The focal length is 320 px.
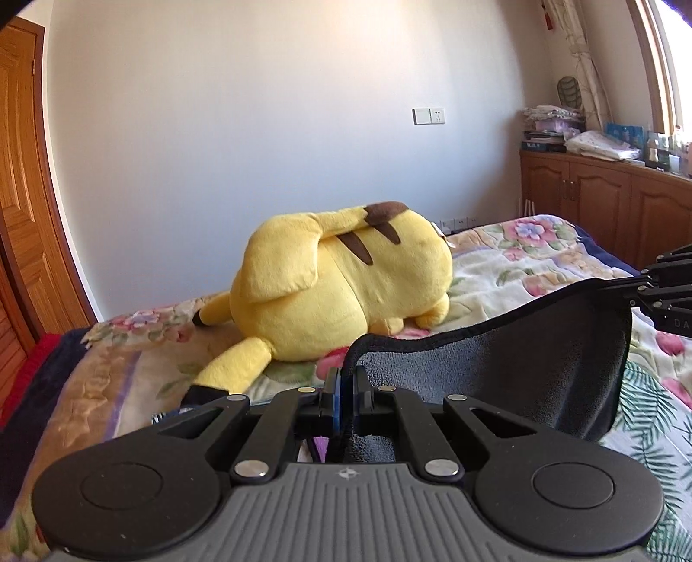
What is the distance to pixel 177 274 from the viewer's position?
4.740 feet

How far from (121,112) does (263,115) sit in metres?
0.717

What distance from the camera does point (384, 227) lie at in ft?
1.719

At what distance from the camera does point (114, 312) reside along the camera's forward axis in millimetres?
1430

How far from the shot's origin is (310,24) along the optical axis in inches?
42.41

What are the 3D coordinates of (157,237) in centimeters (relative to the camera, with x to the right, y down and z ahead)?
(-92.9, -30.4, 134.2)

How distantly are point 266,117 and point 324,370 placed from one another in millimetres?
1247

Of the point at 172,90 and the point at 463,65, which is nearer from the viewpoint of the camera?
the point at 172,90

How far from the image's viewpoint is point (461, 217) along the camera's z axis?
1.646 m

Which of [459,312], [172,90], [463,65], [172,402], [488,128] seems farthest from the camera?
[488,128]

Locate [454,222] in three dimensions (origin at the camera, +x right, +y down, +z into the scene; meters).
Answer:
(0.571, -0.418, 1.650)

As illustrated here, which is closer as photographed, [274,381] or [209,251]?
[274,381]

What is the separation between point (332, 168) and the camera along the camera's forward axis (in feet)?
4.635

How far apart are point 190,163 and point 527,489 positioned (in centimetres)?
156.2

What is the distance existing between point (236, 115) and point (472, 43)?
4.277ft

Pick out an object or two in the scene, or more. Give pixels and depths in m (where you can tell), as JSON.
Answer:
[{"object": "floral cover", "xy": [519, 255], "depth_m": 0.759}, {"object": "wooden door", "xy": [22, 195]}, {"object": "big yellow plush toy", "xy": [346, 285], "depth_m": 0.505}, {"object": "wooden cabinet", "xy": [606, 203], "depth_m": 1.071}, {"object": "dark grey towel", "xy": [519, 359], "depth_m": 0.195}]

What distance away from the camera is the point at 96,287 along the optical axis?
1.343 metres

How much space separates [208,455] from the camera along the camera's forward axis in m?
0.063
